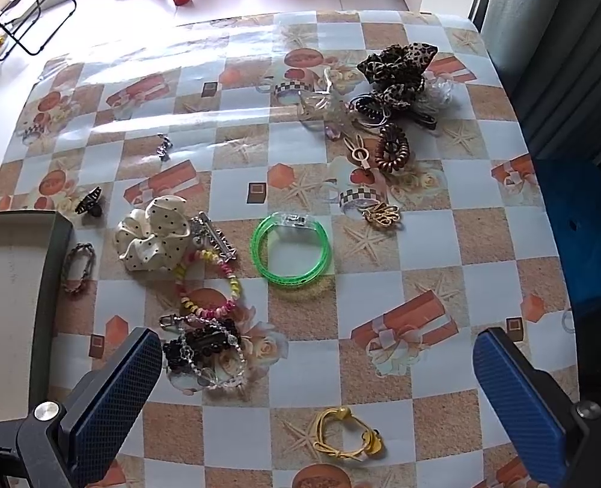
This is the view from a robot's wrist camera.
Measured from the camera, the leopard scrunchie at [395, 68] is 39.6 cm away.
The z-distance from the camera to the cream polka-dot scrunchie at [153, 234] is 35.4 cm.
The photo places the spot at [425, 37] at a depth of 47.0 cm.
